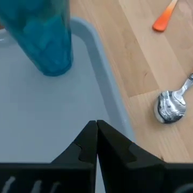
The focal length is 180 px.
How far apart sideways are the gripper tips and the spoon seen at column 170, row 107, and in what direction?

10.9 cm to the right or so.

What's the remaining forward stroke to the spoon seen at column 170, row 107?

Around 11.1 cm forward.

